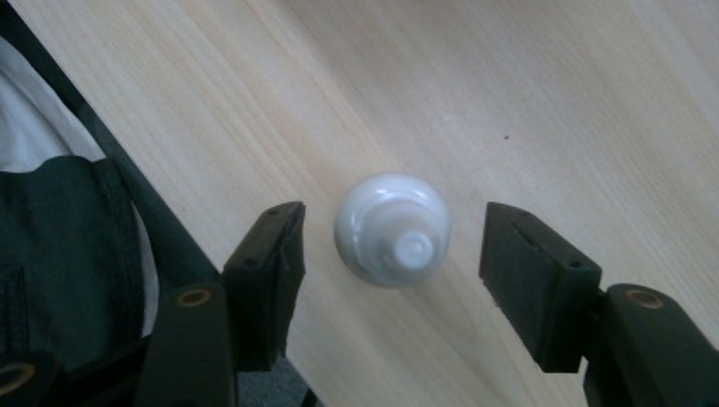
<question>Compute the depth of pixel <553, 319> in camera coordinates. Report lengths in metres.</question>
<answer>Approx. 0.071 metres</answer>
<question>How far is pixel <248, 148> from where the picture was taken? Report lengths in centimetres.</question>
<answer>Approx. 14.4 centimetres</answer>
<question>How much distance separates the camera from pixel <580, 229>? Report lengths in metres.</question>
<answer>Approx. 0.147 metres</answer>
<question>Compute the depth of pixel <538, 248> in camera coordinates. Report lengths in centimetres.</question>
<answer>Approx. 7.7 centimetres</answer>
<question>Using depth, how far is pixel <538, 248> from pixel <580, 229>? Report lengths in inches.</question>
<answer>Approx. 3.4 inches</answer>
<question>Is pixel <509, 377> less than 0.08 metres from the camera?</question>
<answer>No</answer>
